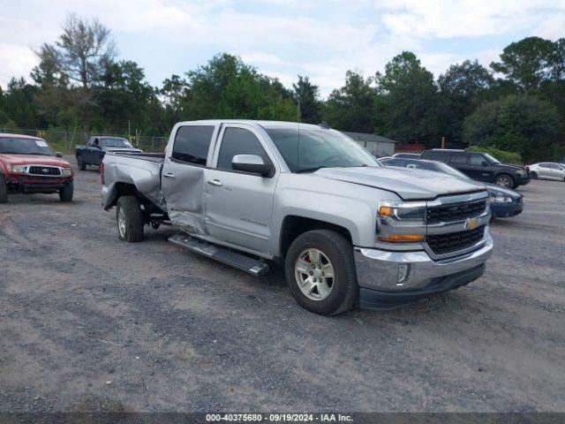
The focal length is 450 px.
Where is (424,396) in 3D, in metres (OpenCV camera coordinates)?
(0.97, 1.26, 3.08)

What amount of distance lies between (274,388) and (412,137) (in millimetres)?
70610

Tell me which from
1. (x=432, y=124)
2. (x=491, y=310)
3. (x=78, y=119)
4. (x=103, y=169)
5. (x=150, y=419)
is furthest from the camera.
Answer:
(x=432, y=124)

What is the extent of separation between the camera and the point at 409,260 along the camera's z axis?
3.72 m

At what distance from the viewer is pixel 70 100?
4647 centimetres

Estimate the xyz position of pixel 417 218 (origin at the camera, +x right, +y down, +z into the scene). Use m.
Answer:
(1.13, 0.06, 3.77)

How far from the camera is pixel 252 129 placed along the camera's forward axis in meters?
5.09

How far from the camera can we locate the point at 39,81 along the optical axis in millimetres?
62062

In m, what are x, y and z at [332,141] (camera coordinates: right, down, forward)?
(0.60, -0.84, 5.39)

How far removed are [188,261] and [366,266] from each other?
10.3 feet

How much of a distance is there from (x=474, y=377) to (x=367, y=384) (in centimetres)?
83

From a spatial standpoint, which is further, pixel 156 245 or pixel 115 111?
pixel 115 111

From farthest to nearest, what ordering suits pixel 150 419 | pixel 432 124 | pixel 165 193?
pixel 432 124
pixel 165 193
pixel 150 419

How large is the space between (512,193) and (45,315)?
9907 mm

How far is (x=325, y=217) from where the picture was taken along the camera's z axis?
4082 millimetres

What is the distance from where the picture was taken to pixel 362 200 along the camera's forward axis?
3.87m

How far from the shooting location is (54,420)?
272 centimetres

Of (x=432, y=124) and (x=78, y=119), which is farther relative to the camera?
(x=432, y=124)

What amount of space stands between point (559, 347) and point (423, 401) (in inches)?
66.3

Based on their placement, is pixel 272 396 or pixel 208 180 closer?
pixel 272 396

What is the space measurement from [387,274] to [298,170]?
147cm

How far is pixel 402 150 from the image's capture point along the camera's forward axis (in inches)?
2655

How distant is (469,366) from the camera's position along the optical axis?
350 cm
